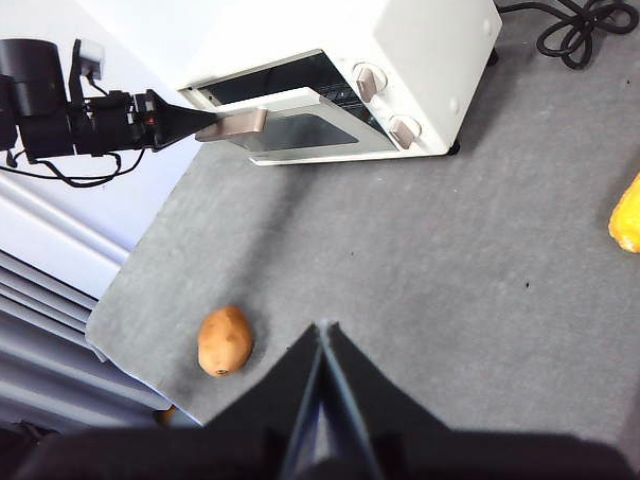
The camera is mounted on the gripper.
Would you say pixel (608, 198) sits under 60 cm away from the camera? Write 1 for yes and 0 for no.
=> 1
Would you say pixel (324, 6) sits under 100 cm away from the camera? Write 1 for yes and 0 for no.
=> 1
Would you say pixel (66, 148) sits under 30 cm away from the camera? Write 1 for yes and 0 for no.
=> 0
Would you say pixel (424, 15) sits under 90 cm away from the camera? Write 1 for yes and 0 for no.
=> 1
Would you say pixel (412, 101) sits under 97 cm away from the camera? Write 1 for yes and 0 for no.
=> 1
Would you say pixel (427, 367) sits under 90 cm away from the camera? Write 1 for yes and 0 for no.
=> 1
